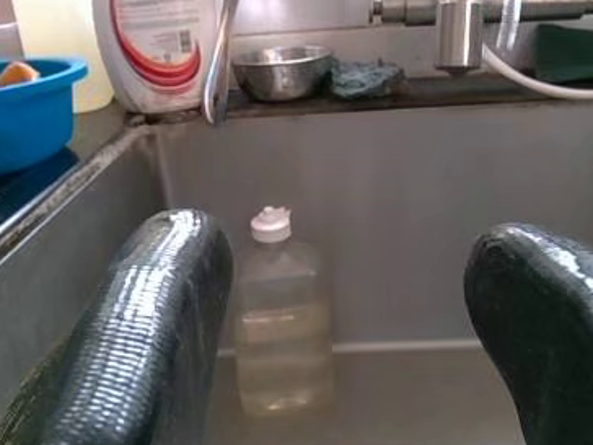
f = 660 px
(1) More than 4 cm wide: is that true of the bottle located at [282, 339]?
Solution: Yes
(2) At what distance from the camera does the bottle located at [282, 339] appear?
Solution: From the viewpoint of this photo, the bottle located at [282, 339] is 509 mm away.
